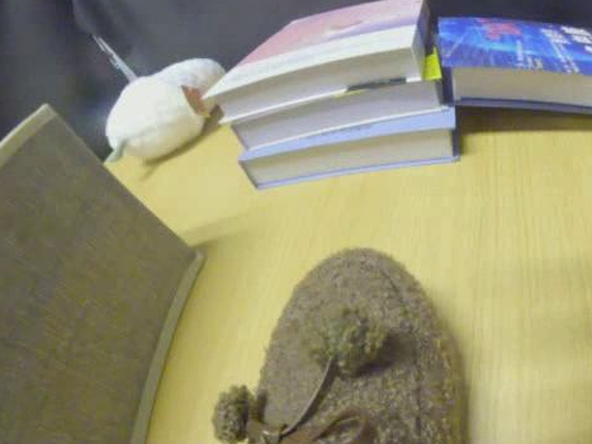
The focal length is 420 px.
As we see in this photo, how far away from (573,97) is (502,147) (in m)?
0.07

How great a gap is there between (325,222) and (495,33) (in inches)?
9.51

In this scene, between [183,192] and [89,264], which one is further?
[183,192]

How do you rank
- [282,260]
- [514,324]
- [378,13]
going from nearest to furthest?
[514,324] → [282,260] → [378,13]

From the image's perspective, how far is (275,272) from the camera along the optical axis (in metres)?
0.26

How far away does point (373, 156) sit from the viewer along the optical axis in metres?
0.29

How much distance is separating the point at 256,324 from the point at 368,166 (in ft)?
0.49

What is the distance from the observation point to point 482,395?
153 mm

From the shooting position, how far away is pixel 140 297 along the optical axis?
0.25m

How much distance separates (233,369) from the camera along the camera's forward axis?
0.22 metres

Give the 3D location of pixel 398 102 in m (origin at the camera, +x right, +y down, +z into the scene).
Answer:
(0.064, -0.097, 0.272)

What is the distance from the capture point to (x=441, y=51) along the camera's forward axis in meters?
0.28

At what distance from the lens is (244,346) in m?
0.23

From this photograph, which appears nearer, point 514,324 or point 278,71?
point 514,324

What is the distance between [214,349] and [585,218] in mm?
236

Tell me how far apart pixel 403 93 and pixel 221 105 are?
5.18 inches

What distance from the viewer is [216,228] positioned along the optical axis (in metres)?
0.33

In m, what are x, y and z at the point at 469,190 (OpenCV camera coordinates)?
(0.107, -0.026, 0.248)

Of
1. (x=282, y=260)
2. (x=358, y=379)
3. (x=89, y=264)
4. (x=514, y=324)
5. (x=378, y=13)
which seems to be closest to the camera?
(x=358, y=379)

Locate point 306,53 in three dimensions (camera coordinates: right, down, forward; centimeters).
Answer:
(-0.2, -14.9, 29.8)

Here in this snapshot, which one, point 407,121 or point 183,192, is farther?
point 183,192

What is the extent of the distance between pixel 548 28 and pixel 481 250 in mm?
290

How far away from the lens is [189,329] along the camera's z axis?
10.18 inches
